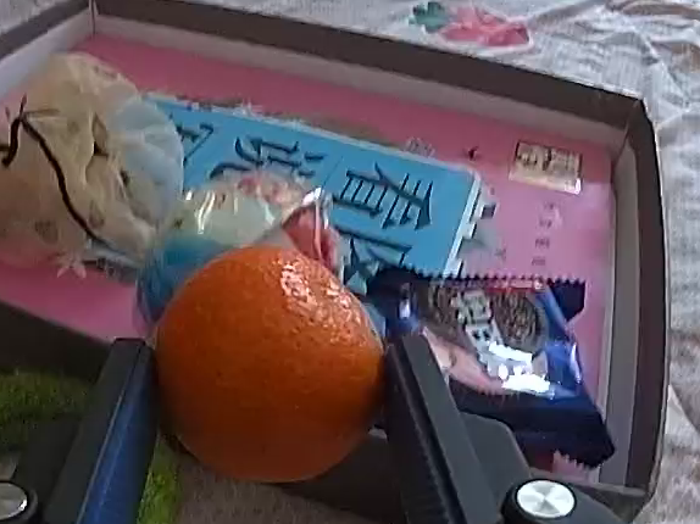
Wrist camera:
Query: how wide the orange @ (271,360) is?
Result: Roughly 3.6 centimeters
Query: Distance of the orange @ (271,360) from the lens?
Result: Roughly 10.5 centimeters
